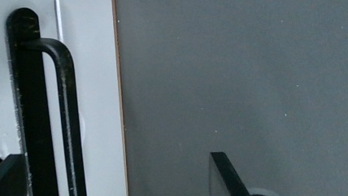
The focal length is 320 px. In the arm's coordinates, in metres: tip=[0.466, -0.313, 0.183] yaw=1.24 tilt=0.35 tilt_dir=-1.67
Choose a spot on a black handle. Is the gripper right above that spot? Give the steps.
Black handle: at (42, 132)
Where the gripper would land: (187, 83)
Offset right in the image ≈ -0.072 m
Offset up in the image ≈ -0.002 m
Image right, in the arm's axes = (cos(yaw), sin(yaw)) = (cos(1.24), sin(1.24)) = (0.325, 0.946)
Image up, in the arm's axes = (-sin(yaw), cos(yaw)) = (-0.946, 0.325)
Move = offset right × image right + offset up × image up = -0.072 × (0.325, 0.946) + (-0.002) × (-0.946, 0.325) = (-0.022, -0.069) m
Target = tip + move = (0.466, -0.313) + (-0.022, -0.069) = (0.444, -0.382) m
Distance to move = √((-0.022)² + (-0.069)²) = 0.072 m
Lined up (within 0.02 m)? 0.072 ≥ 0.02, so no
